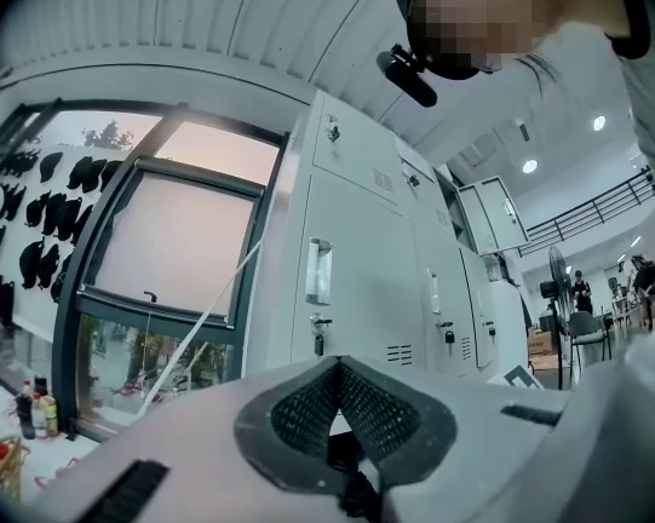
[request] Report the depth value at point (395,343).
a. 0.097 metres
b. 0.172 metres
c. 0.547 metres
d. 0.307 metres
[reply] d.
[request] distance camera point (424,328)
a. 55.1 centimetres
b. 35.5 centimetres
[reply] b.
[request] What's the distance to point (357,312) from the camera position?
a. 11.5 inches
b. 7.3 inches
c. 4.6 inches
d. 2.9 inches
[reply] a.
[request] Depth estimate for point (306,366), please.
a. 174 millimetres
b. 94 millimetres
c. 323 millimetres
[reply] b.
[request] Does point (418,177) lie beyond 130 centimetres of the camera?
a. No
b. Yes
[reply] a.
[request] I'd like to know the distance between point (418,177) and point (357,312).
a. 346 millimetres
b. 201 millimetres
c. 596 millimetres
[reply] c.
